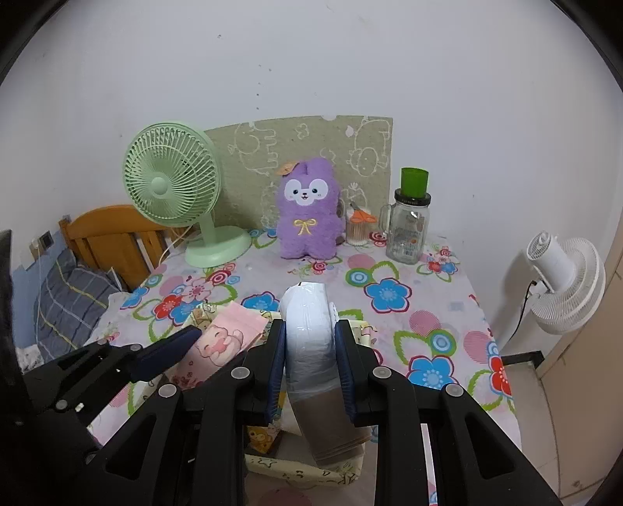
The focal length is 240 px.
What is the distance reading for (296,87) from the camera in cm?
41.9

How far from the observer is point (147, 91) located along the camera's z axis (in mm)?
421

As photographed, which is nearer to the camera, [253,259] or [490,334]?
[490,334]

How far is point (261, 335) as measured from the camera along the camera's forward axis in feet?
0.460

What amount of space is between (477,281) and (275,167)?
26.61 inches

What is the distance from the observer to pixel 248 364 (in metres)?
0.085

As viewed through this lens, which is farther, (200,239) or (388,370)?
(200,239)

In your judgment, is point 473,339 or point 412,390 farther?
point 473,339

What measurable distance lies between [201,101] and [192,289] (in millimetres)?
457

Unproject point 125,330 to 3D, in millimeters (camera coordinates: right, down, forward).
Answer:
(-351, 121, 347)

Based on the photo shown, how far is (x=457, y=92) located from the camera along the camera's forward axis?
353 millimetres

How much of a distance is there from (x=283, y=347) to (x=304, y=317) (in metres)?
0.018

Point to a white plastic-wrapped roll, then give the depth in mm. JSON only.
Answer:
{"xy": [310, 331], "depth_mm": 112}

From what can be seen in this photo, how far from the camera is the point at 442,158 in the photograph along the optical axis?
1.491 ft

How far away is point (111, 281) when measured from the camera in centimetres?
76.1

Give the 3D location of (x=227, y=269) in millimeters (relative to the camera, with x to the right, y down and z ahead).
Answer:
(-175, 5, 491)

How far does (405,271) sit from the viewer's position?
1.461ft

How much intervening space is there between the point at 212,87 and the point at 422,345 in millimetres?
686
